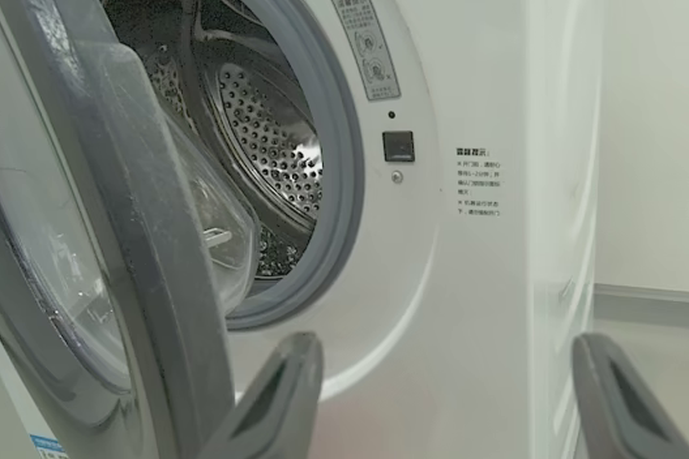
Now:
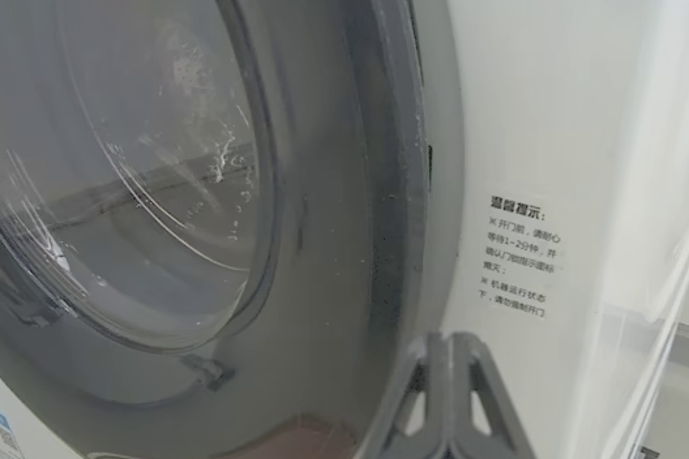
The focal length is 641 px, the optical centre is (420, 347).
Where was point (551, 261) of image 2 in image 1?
[497, 185]
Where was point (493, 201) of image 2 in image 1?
[456, 156]
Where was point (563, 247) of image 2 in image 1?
[502, 174]
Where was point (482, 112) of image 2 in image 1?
[440, 104]
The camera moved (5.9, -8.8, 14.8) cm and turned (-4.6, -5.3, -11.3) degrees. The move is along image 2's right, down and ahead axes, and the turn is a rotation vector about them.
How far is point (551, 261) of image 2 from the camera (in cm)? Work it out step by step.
In image 1: (497, 185)
Lens distortion: small
Without the rotation = (497, 185) rotated by (4.6, 5.3, 11.3) degrees = (597, 151)
Shift in y = 151 − 261 = -110 px
Pixels from centre = 151 − 347 = -196 px
Depth = (focal length × move down − pixels from centre × move ahead) ÷ shift = (641 × (-8.8) − (-196) × 14.8) ÷ (-110) = (-5640.8 − (-2900.8)) ÷ (-110) = -2740 ÷ (-110) = 24.9 cm
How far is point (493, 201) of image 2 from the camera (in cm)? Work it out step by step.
In image 1: (456, 156)
Lens distortion: small
Without the rotation = (456, 156) rotated by (4.6, 5.3, 11.3) degrees = (561, 113)
Shift in y = 113 − 201 = -88 px
Pixels from centre = 113 − 347 = -234 px
Depth = (focal length × move down − pixels from centre × move ahead) ÷ shift = (641 × (-8.8) − (-234) × 14.8) ÷ (-88) = (-5640.8 − (-3463.2)) ÷ (-88) = -2177.6 ÷ (-88) = 24.7 cm
